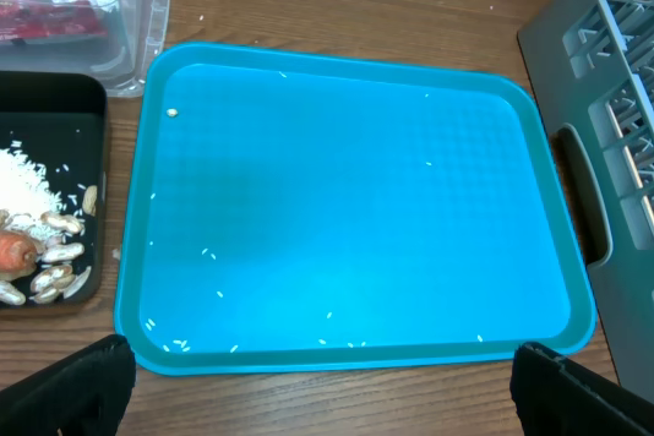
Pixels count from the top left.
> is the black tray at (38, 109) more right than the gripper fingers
No
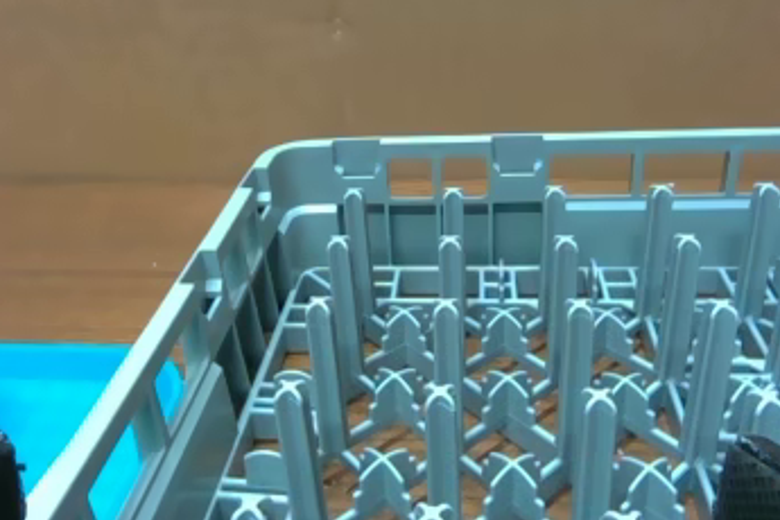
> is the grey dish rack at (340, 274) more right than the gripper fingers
No
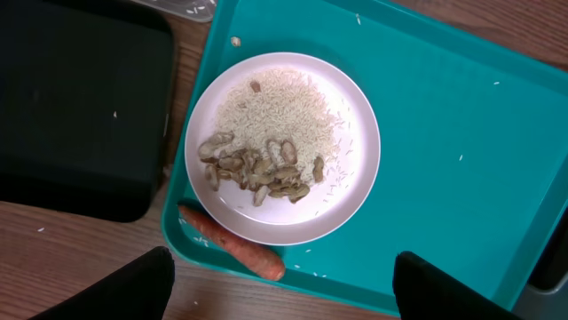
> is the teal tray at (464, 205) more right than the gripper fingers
Yes
